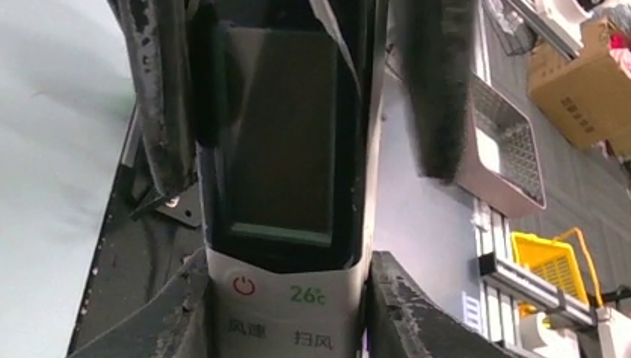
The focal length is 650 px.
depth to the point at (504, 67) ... 3251mm
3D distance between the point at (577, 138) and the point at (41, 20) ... 3331mm
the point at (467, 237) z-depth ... 869mm
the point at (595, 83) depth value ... 3207mm
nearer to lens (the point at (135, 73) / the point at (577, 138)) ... the point at (135, 73)
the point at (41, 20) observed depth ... 546mm
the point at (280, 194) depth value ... 111mm
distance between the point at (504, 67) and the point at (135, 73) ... 3348mm
